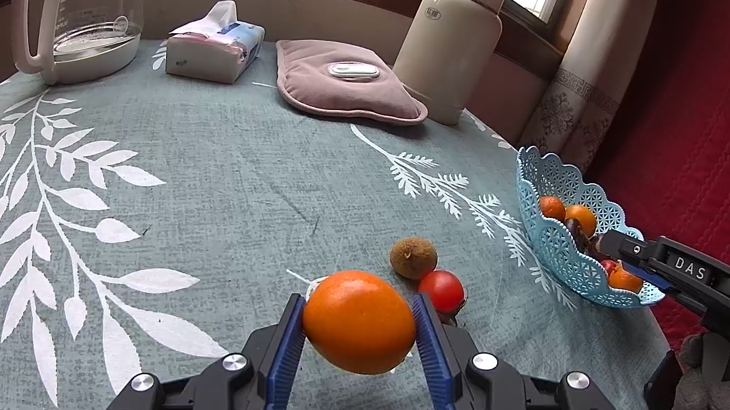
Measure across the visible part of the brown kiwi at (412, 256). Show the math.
Real span ≈ 2.8 cm
Edges: (394, 272), (431, 242)
Span in pixels = √((431 - 394)² + (272 - 242)²) = 48 px
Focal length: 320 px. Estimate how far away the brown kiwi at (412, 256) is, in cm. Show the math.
Distance from the camera = focal length · real span / span in pixels = 320 · 2.8 / 48 = 18.7 cm
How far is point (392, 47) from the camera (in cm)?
61.9
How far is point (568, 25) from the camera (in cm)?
74.8
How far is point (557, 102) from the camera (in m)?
0.805
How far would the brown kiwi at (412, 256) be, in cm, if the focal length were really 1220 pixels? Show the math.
Distance from the camera = focal length · real span / span in pixels = 1220 · 2.8 / 48 = 71.2 cm
